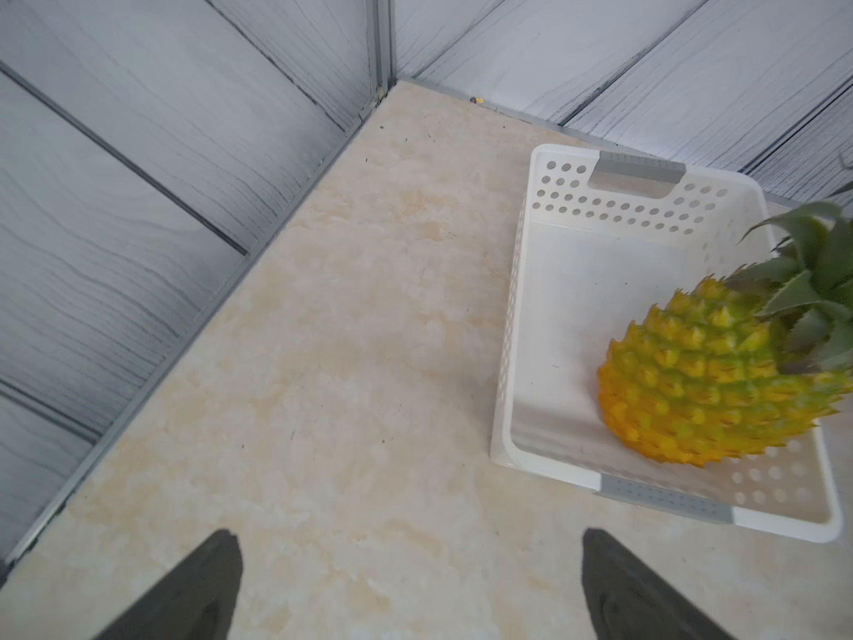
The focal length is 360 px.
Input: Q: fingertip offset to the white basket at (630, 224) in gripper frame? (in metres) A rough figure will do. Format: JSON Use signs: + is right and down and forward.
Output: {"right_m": 0.24, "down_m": -0.02, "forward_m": 0.32}
